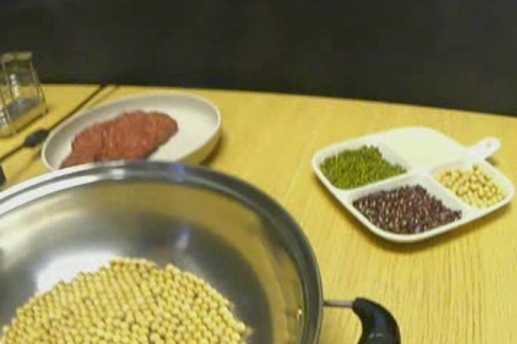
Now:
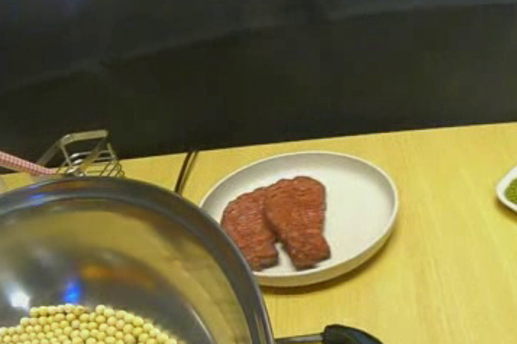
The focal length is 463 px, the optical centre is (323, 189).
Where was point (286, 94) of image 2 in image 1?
[196, 47]
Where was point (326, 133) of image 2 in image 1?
[224, 87]
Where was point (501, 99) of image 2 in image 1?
[404, 79]
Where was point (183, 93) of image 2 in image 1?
[116, 35]
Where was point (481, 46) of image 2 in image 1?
[386, 22]
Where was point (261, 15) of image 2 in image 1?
out of view
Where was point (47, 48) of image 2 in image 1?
out of view
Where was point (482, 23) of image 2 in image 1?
out of view
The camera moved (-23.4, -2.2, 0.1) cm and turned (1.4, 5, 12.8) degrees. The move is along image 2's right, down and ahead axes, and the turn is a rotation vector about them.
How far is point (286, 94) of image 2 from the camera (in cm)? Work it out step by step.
Same point in image 1: (196, 47)
Lens distortion: too large to triangulate
Depth ≈ 61.4 cm
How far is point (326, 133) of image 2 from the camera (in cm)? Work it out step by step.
Same point in image 1: (224, 87)
Lens distortion: too large to triangulate
Depth ≈ 64.8 cm
